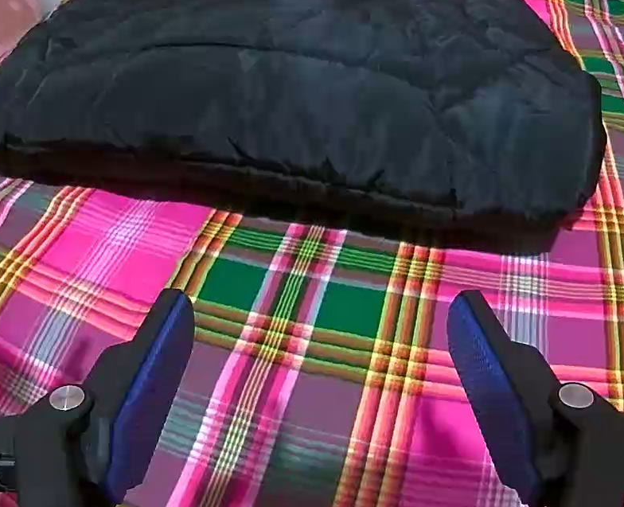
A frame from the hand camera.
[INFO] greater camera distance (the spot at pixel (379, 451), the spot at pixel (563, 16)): the spot at pixel (563, 16)
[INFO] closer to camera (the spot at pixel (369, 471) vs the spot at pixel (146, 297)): the spot at pixel (369, 471)
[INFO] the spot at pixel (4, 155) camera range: 0.34 m
